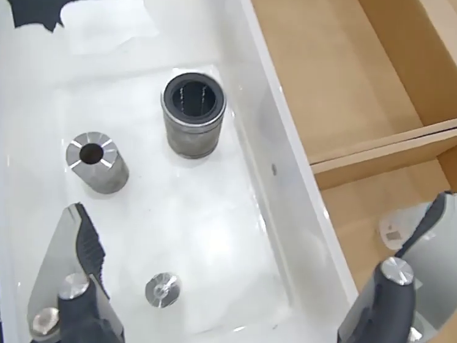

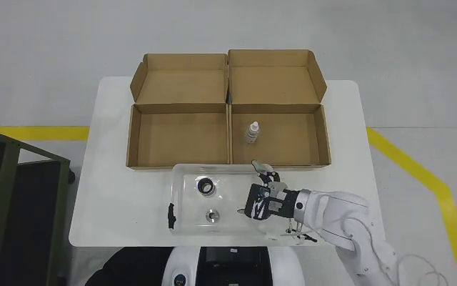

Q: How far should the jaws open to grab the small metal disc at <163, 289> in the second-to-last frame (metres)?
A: The small metal disc at <163, 289> in the second-to-last frame is roughly 0.025 m across.
